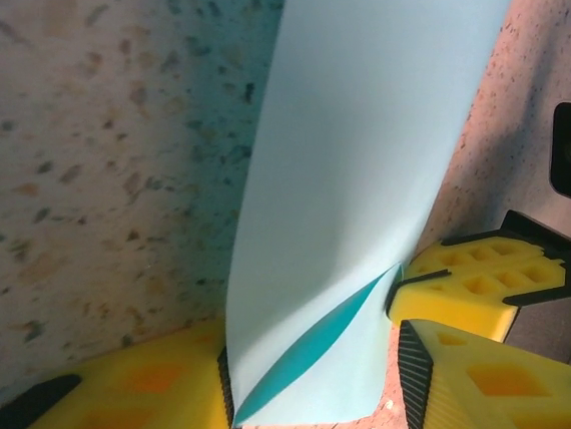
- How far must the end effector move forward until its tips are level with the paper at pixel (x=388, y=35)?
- 2.7 cm
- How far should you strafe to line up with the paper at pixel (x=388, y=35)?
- 1.3 cm right
